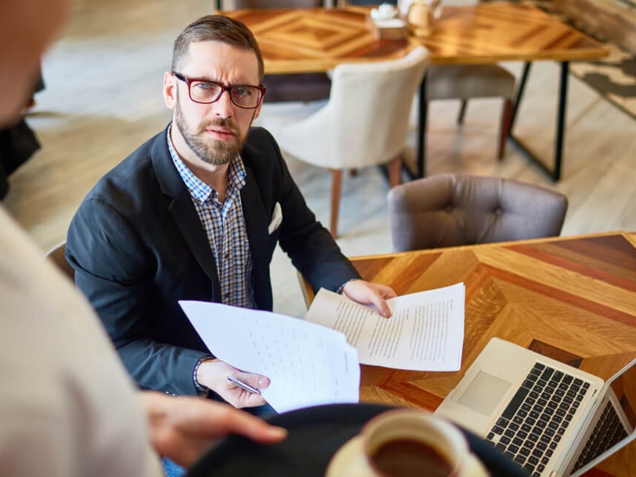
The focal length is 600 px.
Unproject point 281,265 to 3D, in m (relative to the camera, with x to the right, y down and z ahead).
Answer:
(-0.17, 0.13, 2.81)

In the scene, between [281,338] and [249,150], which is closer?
[281,338]

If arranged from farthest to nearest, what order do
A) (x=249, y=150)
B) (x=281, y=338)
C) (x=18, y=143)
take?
1. (x=18, y=143)
2. (x=249, y=150)
3. (x=281, y=338)

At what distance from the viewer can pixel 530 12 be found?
11.6 feet

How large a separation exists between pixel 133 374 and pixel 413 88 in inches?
74.0

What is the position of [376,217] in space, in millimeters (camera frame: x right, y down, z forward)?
(305, -112, 3163)

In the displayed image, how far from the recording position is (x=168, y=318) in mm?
1380

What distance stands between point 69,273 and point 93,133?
2736 millimetres

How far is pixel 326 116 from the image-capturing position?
2.66 metres

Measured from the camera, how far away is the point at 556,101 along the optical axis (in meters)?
4.40

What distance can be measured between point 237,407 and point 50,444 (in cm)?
86

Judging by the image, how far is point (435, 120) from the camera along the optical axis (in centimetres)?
415

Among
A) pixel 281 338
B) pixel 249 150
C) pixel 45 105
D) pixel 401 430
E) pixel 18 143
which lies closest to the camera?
pixel 401 430

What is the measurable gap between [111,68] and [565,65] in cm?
338

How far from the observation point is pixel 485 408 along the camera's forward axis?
3.54 ft

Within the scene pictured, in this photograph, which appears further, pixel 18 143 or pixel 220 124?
pixel 18 143

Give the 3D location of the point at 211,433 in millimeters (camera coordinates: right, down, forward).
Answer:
(-102, 187, 576)

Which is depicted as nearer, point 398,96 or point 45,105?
point 398,96

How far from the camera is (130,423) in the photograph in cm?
37

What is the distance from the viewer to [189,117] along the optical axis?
1354 millimetres

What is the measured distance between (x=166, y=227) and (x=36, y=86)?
2901 mm

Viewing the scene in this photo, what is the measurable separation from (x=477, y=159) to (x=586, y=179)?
2.04 feet

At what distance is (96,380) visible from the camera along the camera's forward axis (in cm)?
34
